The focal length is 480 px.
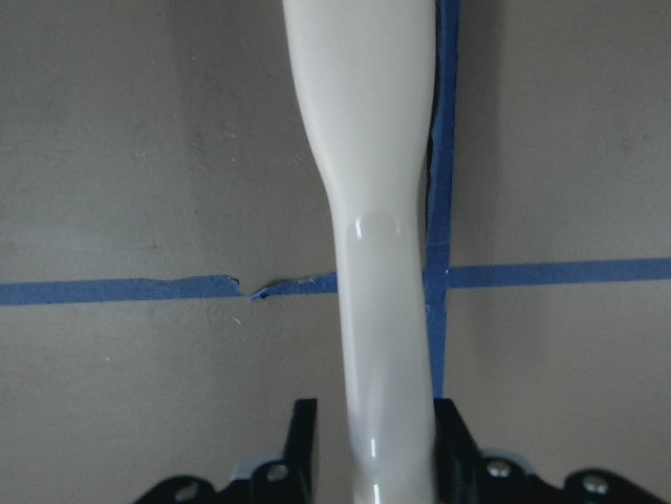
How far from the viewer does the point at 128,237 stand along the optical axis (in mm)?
197

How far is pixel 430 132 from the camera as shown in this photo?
186 mm

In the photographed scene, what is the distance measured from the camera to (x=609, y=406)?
230 millimetres

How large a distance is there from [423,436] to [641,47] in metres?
0.160

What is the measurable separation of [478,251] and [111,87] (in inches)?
6.14

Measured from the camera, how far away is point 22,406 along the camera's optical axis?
223mm

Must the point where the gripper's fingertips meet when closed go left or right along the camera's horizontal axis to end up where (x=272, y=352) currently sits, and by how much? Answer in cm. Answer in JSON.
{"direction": "left", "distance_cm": 4.2}

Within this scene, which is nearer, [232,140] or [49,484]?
[232,140]

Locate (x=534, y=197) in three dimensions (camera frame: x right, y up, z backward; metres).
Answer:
(0.078, 0.020, -0.195)

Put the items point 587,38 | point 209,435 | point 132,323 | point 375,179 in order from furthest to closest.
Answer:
point 209,435 → point 132,323 → point 587,38 → point 375,179

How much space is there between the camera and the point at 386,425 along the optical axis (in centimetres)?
12.0

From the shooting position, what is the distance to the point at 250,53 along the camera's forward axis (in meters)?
0.175

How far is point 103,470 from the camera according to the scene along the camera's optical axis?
0.236 meters

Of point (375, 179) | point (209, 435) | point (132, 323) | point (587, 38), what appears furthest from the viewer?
point (209, 435)

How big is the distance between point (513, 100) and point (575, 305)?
9.3 centimetres

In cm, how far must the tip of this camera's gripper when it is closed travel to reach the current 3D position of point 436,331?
6.7

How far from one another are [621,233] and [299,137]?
0.138 m

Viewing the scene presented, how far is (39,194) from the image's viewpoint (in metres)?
0.190

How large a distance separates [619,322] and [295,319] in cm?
14.4

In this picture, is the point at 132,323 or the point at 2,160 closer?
the point at 2,160

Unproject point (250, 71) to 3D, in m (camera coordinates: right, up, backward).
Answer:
(-0.033, 0.065, -0.177)

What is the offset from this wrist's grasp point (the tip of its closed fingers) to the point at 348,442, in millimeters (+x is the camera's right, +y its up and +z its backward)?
(-7, -33, -74)

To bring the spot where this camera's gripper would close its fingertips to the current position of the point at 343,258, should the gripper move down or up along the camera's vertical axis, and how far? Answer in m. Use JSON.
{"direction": "up", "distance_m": 0.057}

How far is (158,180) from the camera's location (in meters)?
0.189

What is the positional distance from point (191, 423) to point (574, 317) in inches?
7.14

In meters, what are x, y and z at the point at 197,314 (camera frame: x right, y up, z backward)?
(-0.062, -0.028, -0.209)

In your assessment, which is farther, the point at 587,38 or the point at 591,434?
the point at 591,434
